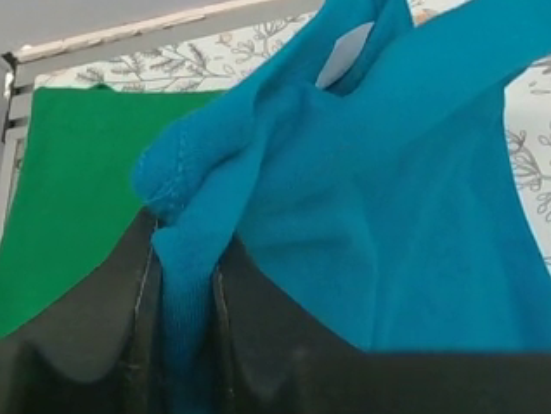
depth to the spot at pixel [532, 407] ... 3.4 centimetres
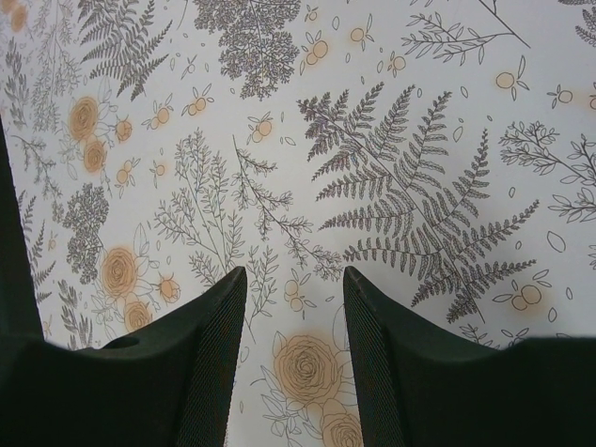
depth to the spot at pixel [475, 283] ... 18.2 centimetres
